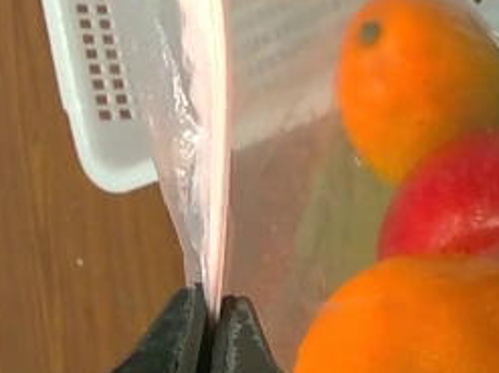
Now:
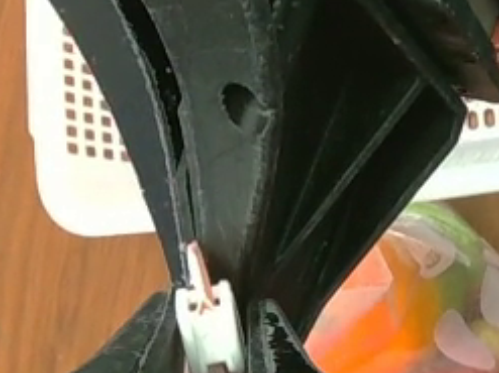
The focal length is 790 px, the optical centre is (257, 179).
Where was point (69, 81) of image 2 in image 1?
[91, 54]
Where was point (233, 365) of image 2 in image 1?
moved
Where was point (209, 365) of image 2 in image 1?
moved
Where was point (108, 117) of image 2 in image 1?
[141, 67]
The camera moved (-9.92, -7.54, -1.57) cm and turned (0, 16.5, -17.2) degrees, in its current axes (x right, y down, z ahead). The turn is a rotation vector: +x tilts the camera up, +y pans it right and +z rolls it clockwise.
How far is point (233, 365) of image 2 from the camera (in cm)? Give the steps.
Match in image 1: it moved, so can't triangulate
Depth by eye ≈ 13.0 cm
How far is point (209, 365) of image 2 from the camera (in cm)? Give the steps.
Match in image 1: it moved, so can't triangulate
Depth by eye ≈ 13.0 cm
